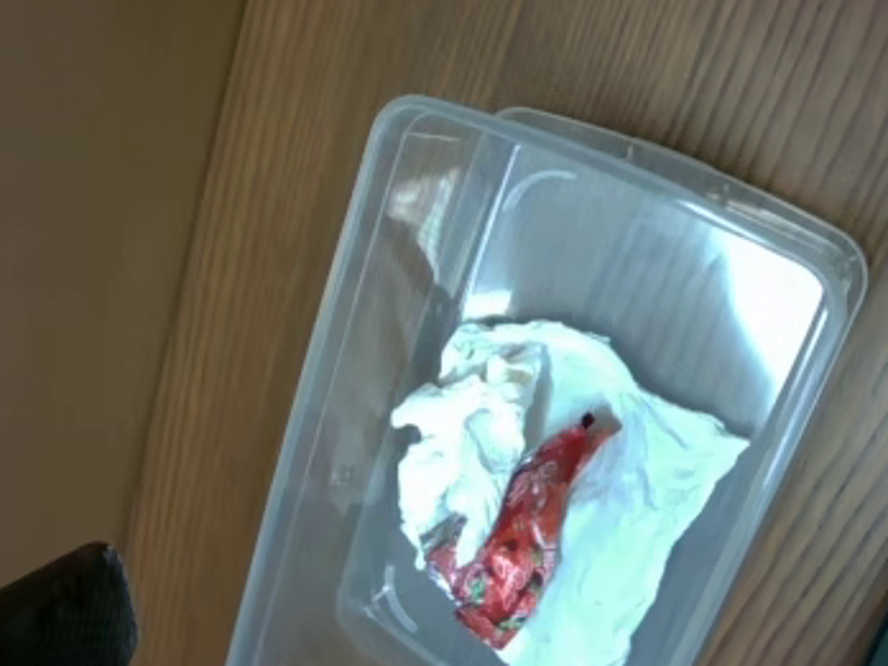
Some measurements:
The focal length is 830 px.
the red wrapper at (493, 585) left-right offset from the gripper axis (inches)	left by 0.6
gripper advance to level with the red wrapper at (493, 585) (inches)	9.4
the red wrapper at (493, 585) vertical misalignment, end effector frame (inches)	down by 9.2
